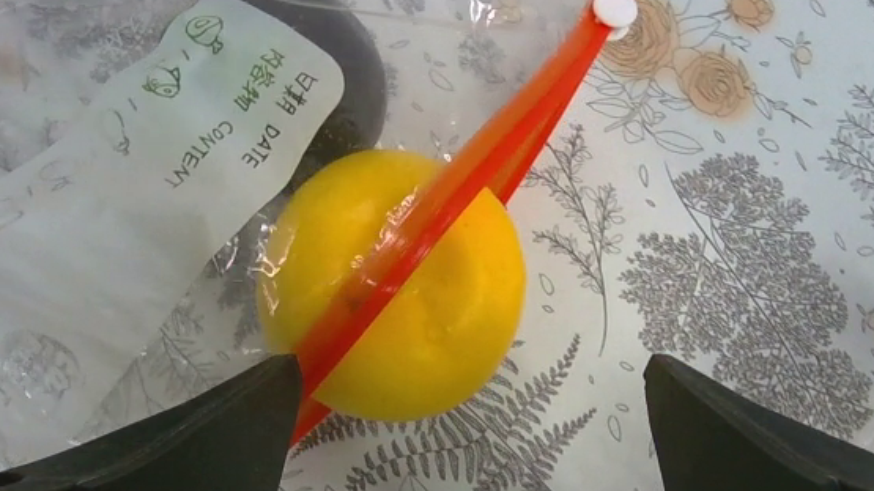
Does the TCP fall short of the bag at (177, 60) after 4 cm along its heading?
yep
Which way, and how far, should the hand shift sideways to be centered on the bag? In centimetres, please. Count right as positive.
-7.5
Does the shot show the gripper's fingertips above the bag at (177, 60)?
nope
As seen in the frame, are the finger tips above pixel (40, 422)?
yep
